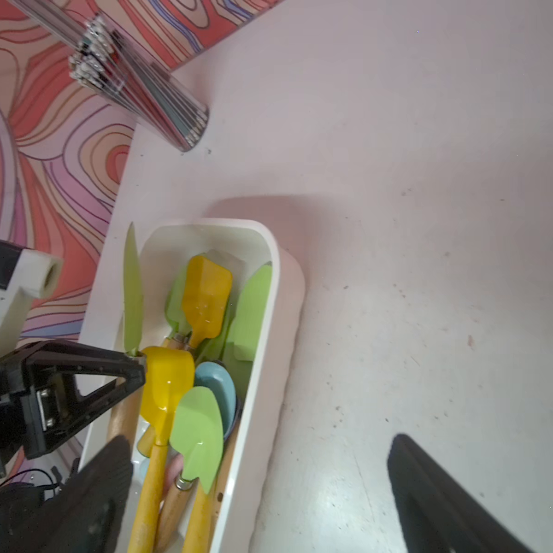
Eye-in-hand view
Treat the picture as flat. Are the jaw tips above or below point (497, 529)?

Above.

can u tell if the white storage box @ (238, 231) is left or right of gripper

Left.

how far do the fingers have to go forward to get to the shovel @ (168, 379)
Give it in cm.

19.4 cm.

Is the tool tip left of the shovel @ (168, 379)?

No.

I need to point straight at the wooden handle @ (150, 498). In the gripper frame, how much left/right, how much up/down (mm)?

Left 115 mm / down 249 mm.

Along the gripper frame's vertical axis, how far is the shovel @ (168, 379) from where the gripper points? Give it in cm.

Down 15.8 cm.

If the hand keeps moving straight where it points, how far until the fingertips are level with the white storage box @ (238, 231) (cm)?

22.7 cm.

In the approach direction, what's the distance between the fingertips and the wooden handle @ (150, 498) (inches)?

5.1 in.

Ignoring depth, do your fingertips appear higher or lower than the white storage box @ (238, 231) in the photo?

Lower.

